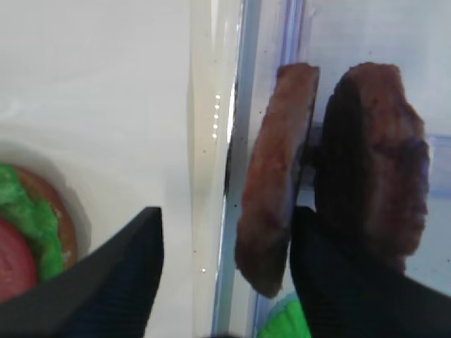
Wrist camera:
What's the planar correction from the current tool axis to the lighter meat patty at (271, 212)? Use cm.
right: 1.3cm; up: 1.6cm
